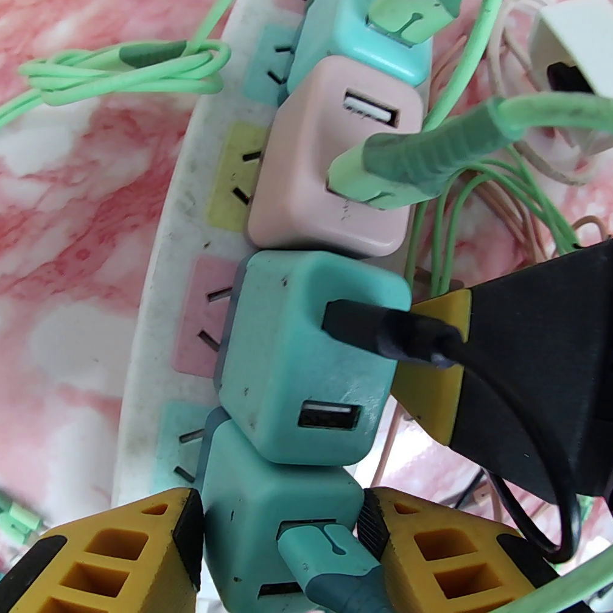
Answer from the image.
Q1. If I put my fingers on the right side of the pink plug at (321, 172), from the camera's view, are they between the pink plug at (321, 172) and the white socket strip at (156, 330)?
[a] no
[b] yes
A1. [a] no

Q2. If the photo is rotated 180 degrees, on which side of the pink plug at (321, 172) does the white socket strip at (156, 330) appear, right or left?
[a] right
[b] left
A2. [a] right

